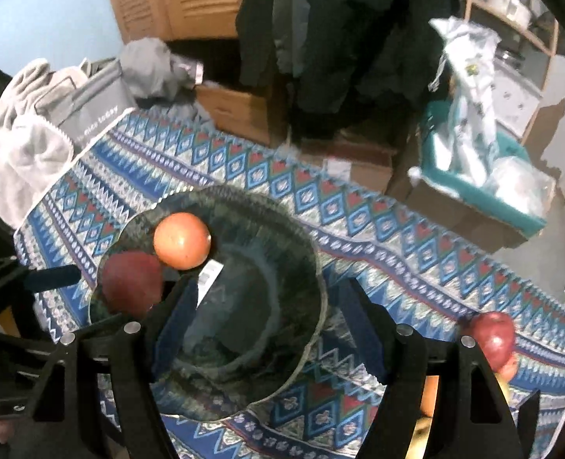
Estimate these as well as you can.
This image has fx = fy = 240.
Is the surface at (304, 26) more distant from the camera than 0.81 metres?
No
